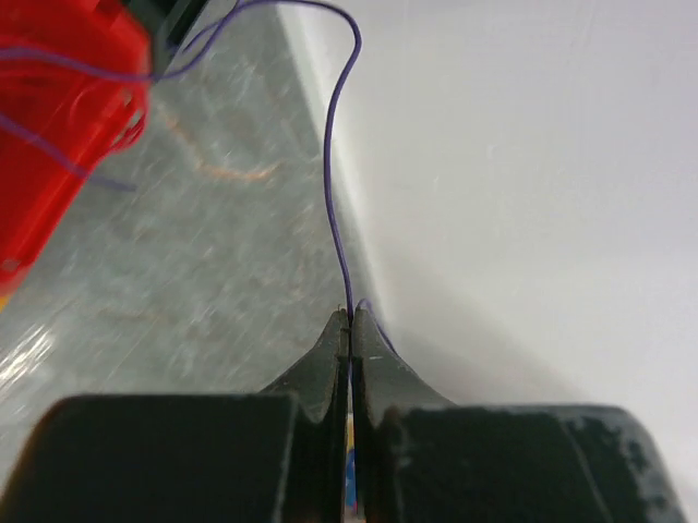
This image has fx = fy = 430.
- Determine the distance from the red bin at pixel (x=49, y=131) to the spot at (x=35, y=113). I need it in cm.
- 1 cm
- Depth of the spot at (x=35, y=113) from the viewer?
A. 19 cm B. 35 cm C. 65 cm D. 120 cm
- A.
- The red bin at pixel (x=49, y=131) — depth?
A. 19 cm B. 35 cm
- A.
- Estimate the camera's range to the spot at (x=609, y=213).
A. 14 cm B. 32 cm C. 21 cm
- B.
